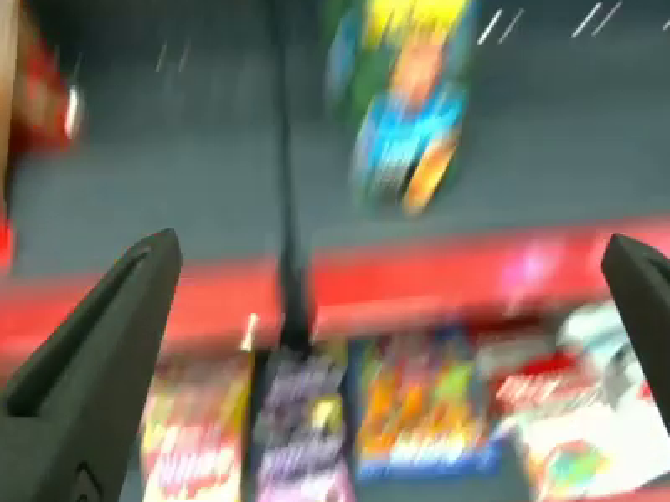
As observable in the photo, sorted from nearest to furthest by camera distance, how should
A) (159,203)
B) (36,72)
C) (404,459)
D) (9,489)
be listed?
1. (9,489)
2. (159,203)
3. (36,72)
4. (404,459)

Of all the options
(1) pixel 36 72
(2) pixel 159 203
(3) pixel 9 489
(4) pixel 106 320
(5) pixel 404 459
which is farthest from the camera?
(5) pixel 404 459

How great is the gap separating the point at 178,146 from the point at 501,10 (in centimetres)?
32.6

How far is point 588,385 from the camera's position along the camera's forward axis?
63.4 centimetres

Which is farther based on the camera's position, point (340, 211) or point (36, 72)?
point (36, 72)

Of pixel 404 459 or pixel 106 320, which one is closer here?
pixel 106 320

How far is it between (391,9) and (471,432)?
19.54 inches

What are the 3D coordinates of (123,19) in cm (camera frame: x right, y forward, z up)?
(-18.3, 48.9, 19.9)

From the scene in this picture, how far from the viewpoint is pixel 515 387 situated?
0.647m

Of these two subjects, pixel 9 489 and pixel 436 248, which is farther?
pixel 436 248

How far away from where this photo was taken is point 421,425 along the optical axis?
622 millimetres

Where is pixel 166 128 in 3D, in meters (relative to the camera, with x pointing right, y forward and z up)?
(-0.128, 0.425, 0.092)

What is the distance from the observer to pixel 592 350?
0.671 metres

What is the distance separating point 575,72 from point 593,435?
15.79 inches

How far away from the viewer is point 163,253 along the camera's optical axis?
119 mm

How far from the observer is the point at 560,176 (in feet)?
1.152

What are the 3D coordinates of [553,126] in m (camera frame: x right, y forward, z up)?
(0.159, 0.400, 0.090)

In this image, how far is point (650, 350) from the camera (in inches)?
4.22

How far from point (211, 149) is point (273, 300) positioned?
14.3cm

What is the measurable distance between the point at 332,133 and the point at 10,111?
0.709ft

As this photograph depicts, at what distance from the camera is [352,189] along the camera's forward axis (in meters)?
0.349

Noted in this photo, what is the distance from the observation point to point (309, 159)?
37.9 cm

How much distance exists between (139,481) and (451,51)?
57.8 cm
